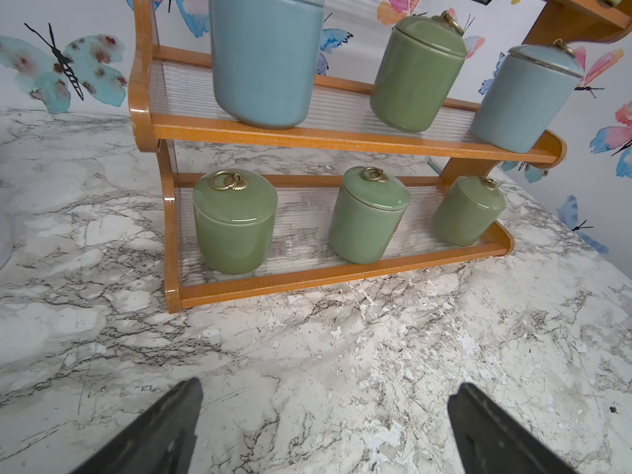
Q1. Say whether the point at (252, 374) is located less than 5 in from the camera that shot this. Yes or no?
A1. No

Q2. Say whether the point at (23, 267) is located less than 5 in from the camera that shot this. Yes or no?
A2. No

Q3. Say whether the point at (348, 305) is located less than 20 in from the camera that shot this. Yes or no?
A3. Yes

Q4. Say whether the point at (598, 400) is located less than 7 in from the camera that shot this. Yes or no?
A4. No

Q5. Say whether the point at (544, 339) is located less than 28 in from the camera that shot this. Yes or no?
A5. Yes

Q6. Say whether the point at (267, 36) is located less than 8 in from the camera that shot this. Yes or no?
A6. Yes

